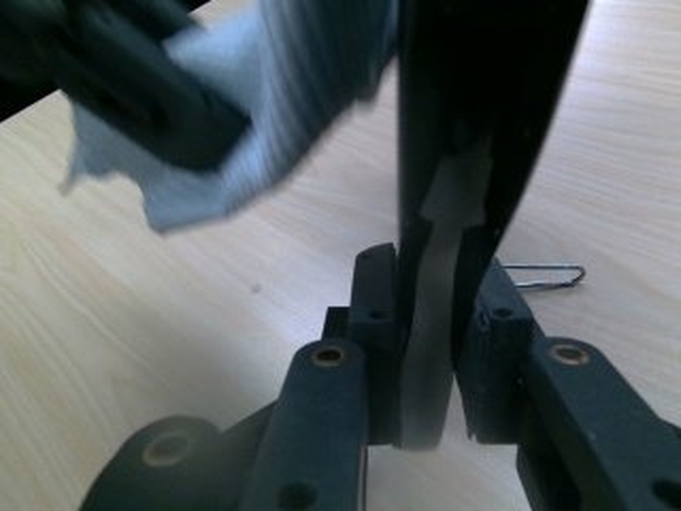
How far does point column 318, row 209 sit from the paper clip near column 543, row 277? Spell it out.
Fourteen centimetres
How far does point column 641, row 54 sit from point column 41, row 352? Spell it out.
Forty-three centimetres
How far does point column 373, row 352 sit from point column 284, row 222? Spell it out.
Twenty-two centimetres
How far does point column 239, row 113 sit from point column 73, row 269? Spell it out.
Twenty-five centimetres
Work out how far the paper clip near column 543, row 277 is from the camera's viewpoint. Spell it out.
Twenty-one centimetres
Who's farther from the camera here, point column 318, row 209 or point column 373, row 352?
Point column 318, row 209
